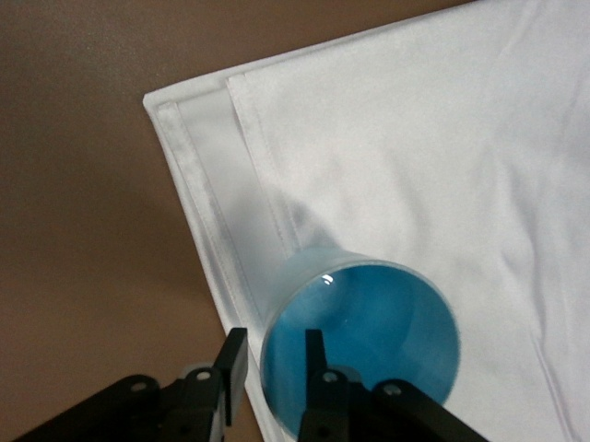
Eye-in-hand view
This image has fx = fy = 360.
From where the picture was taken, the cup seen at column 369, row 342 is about 19.1 centimeters away.
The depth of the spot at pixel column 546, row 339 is 25.1 centimeters.
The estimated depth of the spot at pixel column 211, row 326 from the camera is 22.7 centimeters.
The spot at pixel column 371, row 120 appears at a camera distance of 22.6 centimeters.
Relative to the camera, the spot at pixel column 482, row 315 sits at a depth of 24.5 centimeters.
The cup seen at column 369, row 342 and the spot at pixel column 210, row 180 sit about 13.1 centimeters from each other.
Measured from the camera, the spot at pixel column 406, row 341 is 17.3 centimeters away.
